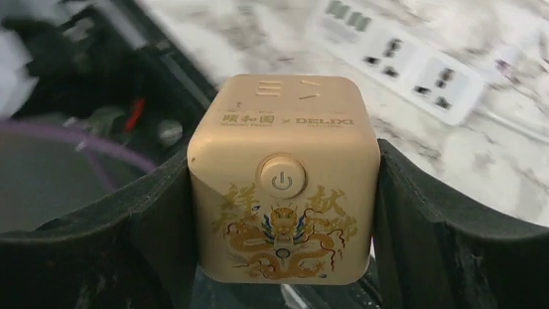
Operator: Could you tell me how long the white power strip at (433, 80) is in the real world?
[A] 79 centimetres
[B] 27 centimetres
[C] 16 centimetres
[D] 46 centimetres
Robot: C
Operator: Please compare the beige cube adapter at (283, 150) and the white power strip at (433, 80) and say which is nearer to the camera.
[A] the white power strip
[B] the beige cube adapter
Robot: B
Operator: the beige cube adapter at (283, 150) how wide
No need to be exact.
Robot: 5 centimetres
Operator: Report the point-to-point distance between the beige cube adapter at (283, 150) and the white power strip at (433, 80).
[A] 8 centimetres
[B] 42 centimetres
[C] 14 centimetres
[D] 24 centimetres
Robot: D
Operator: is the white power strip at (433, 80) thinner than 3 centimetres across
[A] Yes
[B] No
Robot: B
